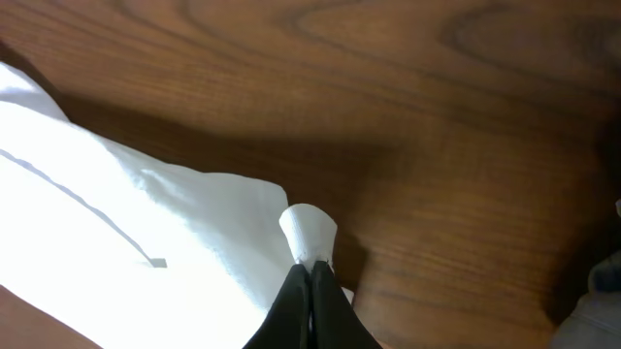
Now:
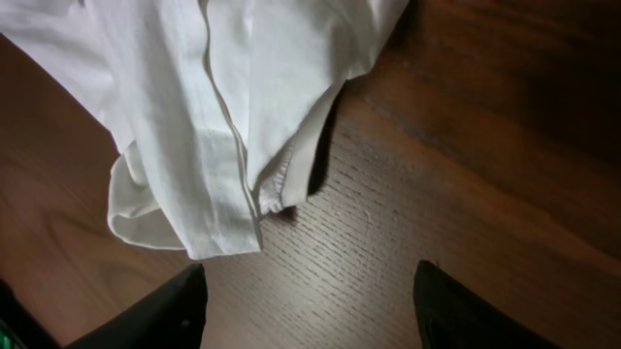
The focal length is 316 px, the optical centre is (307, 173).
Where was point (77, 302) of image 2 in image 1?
out of view
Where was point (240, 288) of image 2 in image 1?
out of view
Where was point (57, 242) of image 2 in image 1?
out of view
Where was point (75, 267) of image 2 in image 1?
out of view
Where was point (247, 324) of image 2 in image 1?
out of view
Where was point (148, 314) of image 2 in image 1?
on the gripper
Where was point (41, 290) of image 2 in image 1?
out of view
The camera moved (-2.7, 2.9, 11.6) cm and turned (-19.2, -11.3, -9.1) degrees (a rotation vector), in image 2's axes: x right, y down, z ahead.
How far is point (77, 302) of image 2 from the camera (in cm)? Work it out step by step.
Match in image 1: out of view, so can't triangulate
Depth ≈ 33.2 cm
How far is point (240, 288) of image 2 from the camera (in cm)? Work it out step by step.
Match in image 1: out of view, so can't triangulate
Depth ≈ 22.8 cm
